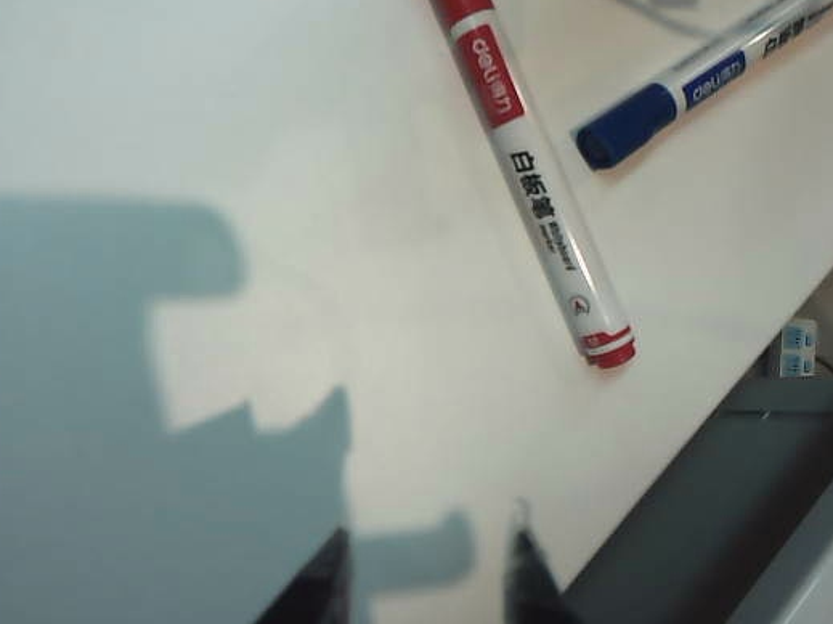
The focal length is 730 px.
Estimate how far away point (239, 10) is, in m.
0.200
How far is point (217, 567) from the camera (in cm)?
18.8
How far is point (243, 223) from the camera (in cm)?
19.6
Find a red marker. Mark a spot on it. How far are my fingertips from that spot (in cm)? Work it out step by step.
Where the fingertips would meet: at (430, 558), depth ≈ 9.5 cm
Red marker: at (524, 138), depth ≈ 21.4 cm
Forward = object depth - fingertip depth = 21.4 - 9.5 = 11.9 cm
Right of the fingertips ≈ 1.6 cm
Down from the fingertips ≈ -7.6 cm
Distance = √(forward² + right² + down²) = √(11.9² + 1.6² + (-7.6)²) = 14.2 cm
